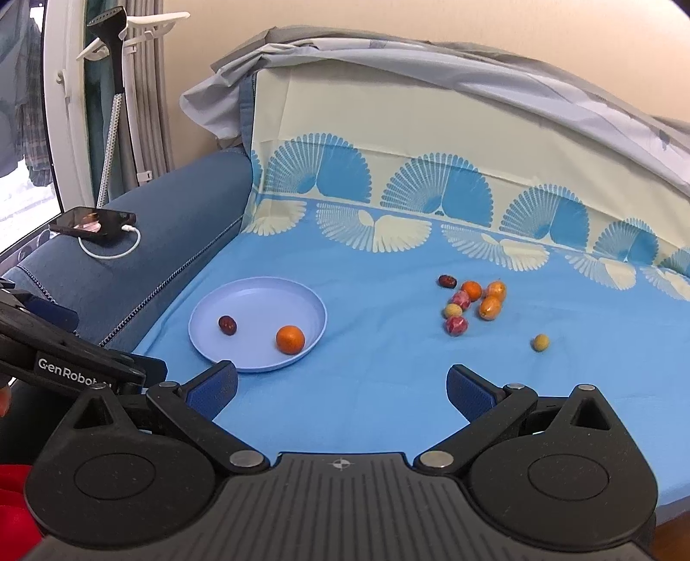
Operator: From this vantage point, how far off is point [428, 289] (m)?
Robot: 0.552 m
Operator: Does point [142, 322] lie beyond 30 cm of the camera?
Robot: yes
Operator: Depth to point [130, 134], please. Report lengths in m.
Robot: 0.720 m
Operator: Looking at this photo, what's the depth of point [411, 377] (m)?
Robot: 0.395 m
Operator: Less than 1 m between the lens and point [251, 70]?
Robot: yes
